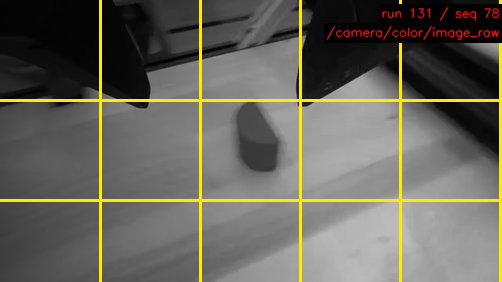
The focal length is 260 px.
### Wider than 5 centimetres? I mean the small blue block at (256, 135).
no

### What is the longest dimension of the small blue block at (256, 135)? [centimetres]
close to 4.8 centimetres

